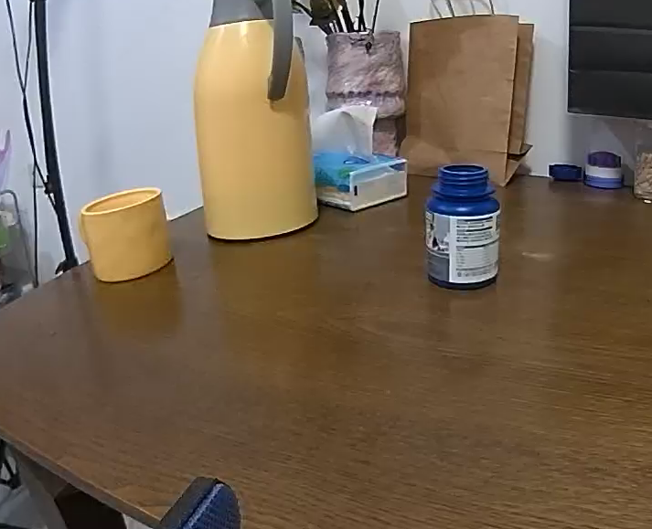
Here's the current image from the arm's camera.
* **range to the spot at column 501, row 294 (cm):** 45.7
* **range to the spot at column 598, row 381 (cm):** 32.1
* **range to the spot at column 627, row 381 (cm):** 31.6
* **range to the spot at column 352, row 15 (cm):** 91.1
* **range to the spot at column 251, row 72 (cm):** 58.8
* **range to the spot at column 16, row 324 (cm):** 51.7
